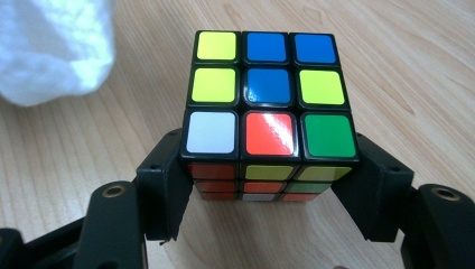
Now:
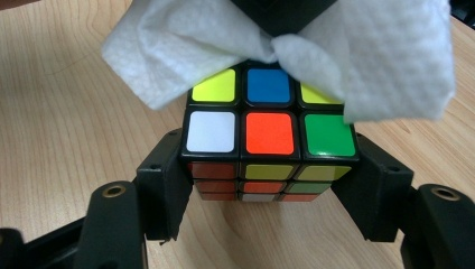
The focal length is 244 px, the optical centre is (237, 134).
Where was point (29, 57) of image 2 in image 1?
out of view
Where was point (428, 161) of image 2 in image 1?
[435, 149]
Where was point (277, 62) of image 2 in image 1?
moved
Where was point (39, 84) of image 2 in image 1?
out of view
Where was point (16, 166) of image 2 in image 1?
out of view
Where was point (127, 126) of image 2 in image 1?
[66, 125]
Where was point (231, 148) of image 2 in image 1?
moved
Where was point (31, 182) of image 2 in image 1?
out of view
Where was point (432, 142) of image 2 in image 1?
[441, 125]
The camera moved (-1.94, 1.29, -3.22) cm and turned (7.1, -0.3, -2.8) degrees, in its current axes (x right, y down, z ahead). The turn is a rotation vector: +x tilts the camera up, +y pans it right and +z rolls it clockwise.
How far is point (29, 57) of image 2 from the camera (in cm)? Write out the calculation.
Same point in image 1: out of view, so can't triangulate
Depth ≈ 19.6 cm
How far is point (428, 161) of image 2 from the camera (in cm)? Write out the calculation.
Same point in image 1: (435, 149)
Lens distortion: small
With the camera's turn undone = (435, 149) rotated by (-7.1, 0.3, 2.8) degrees = (439, 190)
Shift in y = 190 − 161 = 29 px
Pixels from centre = 190 − 134 = 56 px
Depth = (focal length × move down − pixels from centre × move ahead) ÷ shift = (244 × 1.29 − 56 × (-3.22)) ÷ 29 = (314.76 − (-180.32)) ÷ 29 = 495.08 ÷ 29 = 17.1 cm
